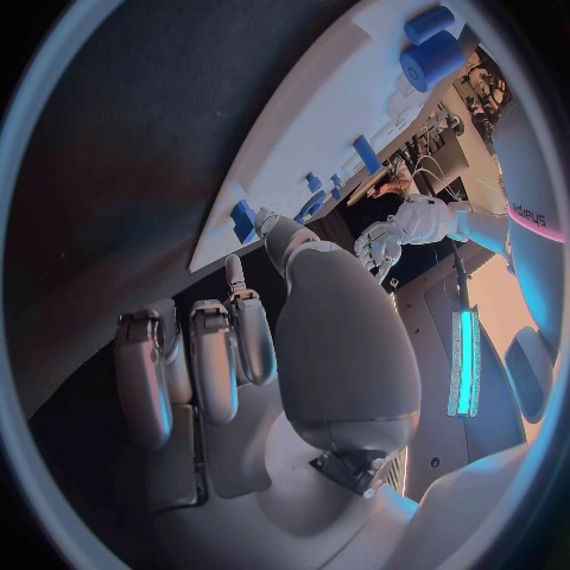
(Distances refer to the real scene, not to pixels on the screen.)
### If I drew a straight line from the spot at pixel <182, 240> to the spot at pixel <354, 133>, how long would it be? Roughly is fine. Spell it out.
One hundred eighty-four millimetres.

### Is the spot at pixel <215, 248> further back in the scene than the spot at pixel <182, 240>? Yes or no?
Yes.

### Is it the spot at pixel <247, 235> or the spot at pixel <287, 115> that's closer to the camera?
The spot at pixel <287, 115>.

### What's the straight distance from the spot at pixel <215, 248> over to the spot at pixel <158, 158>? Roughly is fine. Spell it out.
One hundred twenty-three millimetres.

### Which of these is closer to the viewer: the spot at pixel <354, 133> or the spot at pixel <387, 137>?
The spot at pixel <354, 133>.

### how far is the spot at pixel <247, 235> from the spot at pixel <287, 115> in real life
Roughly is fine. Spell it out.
Eighty-one millimetres.

